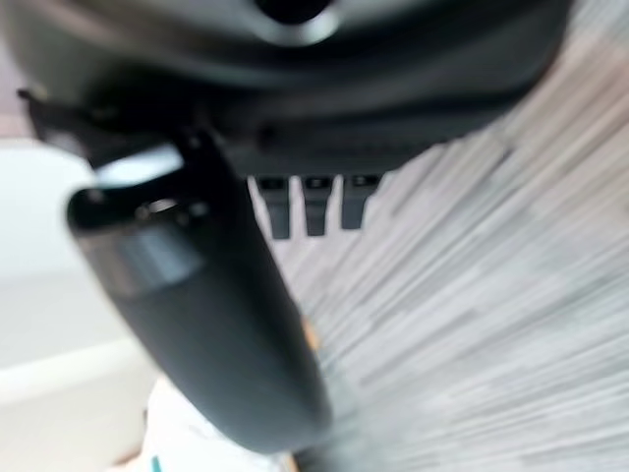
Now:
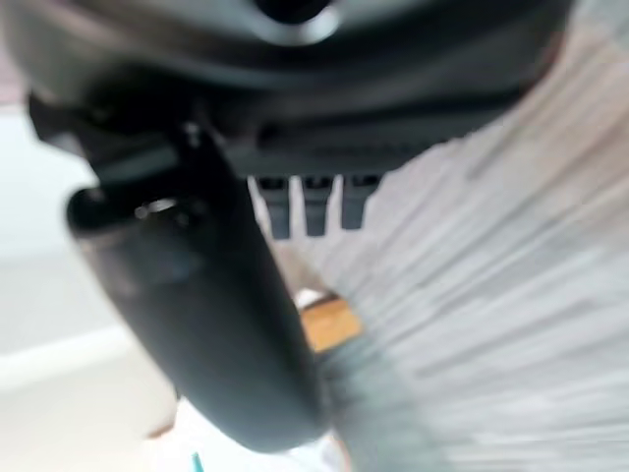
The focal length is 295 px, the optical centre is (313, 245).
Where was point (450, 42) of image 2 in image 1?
on the gripper
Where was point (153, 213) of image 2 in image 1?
on the gripper
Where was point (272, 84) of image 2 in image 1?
on the gripper
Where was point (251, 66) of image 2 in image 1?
on the gripper
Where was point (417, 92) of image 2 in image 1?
on the gripper
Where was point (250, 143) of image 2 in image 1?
on the gripper
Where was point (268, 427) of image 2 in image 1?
on the gripper
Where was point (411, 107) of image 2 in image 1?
on the gripper
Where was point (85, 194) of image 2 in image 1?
on the gripper
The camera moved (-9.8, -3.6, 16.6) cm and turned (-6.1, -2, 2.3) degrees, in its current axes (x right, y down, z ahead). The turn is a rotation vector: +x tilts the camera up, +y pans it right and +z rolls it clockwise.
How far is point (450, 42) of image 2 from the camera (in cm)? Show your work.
In image 1: it moves with the camera, so can't triangulate
Depth by eye: about 4.2 cm
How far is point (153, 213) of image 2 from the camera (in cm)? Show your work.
In image 1: it moves with the camera, so can't triangulate
Depth by eye: about 3.8 cm
